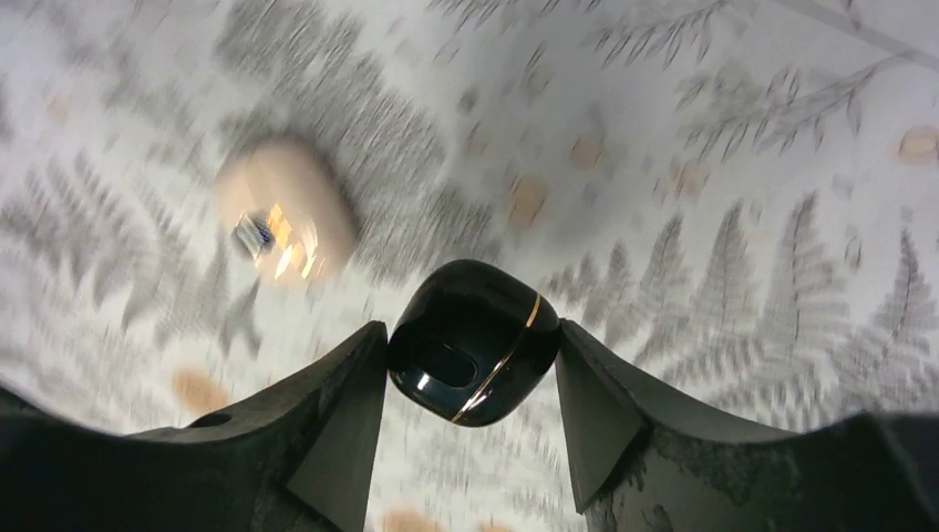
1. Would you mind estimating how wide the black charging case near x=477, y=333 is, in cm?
4.2 cm
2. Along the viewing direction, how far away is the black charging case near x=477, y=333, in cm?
12.8 cm
